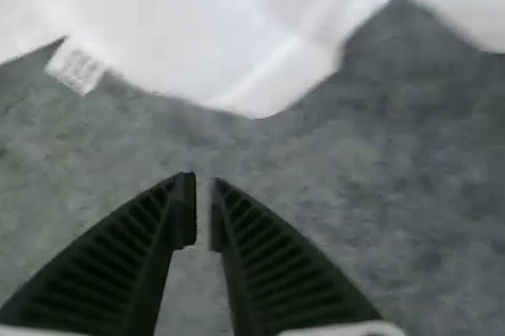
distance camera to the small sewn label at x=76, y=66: 18.2 cm
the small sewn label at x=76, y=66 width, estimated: 1.9 cm
